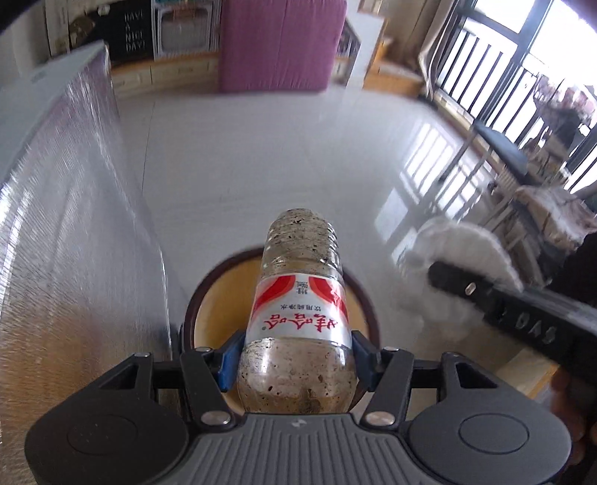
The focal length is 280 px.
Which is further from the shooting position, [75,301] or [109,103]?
[109,103]

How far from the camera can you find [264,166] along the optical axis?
1.200 meters

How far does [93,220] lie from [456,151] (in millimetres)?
2231

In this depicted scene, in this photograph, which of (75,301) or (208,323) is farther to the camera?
(208,323)

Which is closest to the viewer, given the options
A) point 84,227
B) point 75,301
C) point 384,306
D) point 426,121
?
point 75,301

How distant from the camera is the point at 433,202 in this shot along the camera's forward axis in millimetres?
1334

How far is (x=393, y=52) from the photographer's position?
6.408 ft

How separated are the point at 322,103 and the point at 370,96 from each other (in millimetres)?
538

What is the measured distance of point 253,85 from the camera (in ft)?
4.834

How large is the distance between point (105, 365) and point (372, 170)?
1407mm

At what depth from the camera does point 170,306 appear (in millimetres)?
501

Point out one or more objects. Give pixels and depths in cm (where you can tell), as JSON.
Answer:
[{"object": "floor", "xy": [261, 149], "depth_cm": 125.6}, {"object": "round brown bin", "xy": [202, 299], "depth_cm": 33.0}, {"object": "dirty plastic bottle", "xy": [299, 317]}]

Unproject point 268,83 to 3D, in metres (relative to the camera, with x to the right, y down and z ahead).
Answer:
(-0.197, -1.206, 1.488)

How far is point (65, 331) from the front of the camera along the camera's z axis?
0.150 metres

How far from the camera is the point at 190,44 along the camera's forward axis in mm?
1229

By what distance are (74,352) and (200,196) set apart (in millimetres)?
998

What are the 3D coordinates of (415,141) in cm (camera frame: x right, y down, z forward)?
(78.9, -87.8, 162.4)

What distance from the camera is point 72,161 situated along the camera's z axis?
0.178 metres
